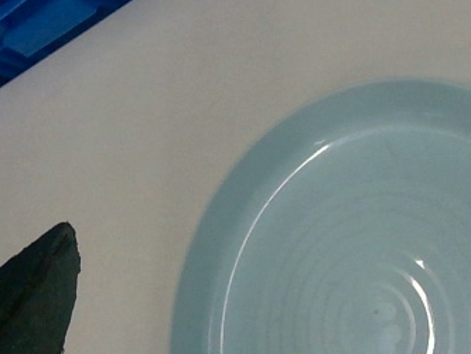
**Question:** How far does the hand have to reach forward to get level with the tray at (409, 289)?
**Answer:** Approximately 0.069 m.

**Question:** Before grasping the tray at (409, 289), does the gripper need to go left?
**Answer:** No.

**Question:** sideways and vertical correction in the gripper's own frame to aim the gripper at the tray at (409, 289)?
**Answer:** 0.043 m to the right / 0.085 m down.

